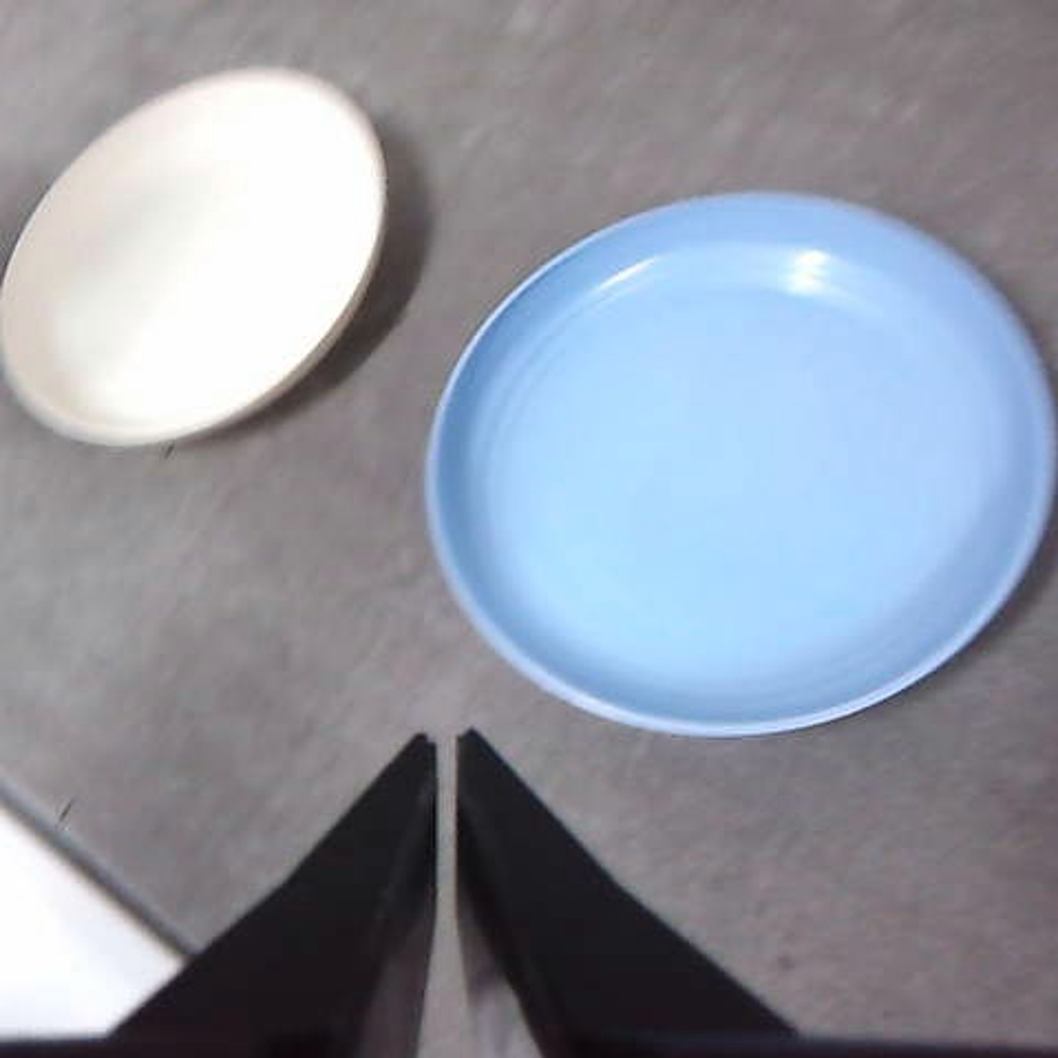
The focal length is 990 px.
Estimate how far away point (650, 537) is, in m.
0.352
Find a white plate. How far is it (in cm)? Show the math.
Location: (193, 252)
Opposite edges: (18, 400), (372, 124)
Size in the image = √((372 − 18)² + (400 − 124)²) = 449 px
Real size ≈ 20.5 cm
Distance from the camera = focal length × real size ÷ size in the image = 990 × 20.5 ÷ 449 = 45.2 cm
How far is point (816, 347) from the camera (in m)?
0.358
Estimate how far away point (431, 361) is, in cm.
41.7
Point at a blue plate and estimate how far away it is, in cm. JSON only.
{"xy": [745, 462], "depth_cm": 35.1}
